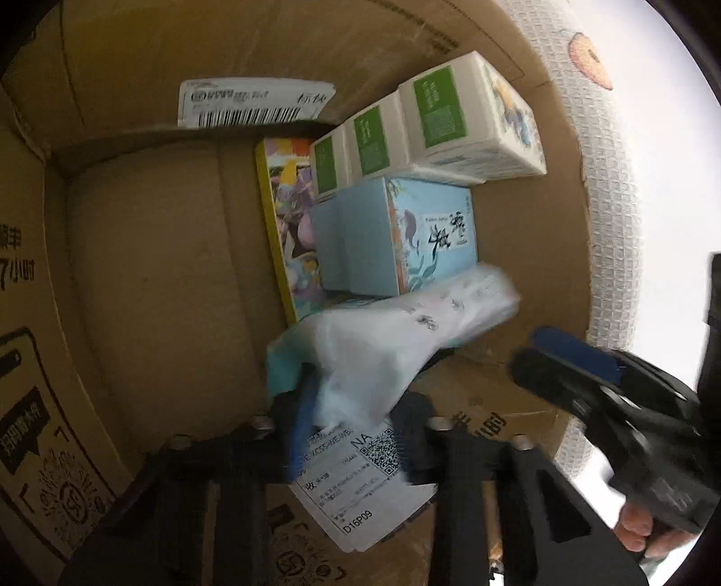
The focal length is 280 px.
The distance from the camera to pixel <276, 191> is 189 millimeters.
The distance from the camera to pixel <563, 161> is 142 millimeters.
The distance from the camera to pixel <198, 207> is 164 millimeters.
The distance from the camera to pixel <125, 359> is 141 millimeters.
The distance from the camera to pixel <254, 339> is 202 millimeters.
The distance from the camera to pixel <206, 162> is 161 millimeters.
